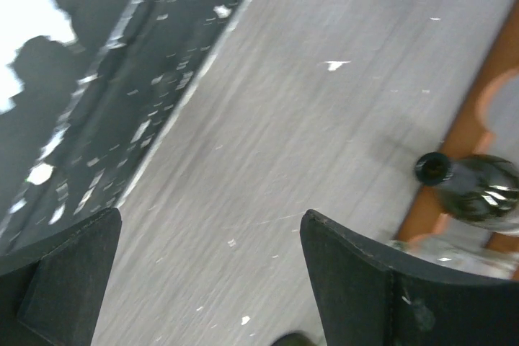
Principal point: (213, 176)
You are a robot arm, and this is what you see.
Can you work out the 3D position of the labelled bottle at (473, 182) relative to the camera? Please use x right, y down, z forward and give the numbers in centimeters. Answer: [23.5, 0.5, 27.9]
